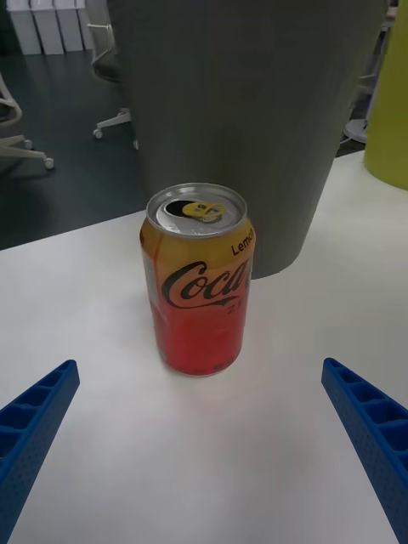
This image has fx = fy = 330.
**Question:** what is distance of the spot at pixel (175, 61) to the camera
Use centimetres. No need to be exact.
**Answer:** I'd say 19 centimetres.

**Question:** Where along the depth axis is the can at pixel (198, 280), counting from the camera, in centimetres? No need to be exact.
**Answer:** Looks like 17 centimetres.

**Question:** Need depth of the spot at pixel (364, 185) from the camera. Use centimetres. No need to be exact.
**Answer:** Close to 46 centimetres.

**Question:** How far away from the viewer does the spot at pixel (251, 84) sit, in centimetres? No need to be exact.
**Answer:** That's 19 centimetres.

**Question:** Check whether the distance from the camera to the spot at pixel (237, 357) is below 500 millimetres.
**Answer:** yep

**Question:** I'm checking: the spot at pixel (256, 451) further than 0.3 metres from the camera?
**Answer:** nope

